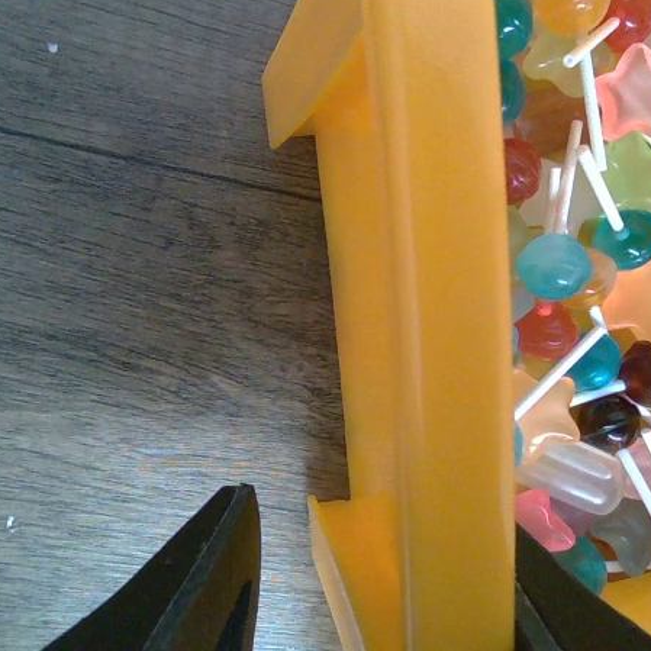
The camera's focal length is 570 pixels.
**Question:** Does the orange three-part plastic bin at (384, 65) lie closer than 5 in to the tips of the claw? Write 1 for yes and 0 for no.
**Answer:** 1

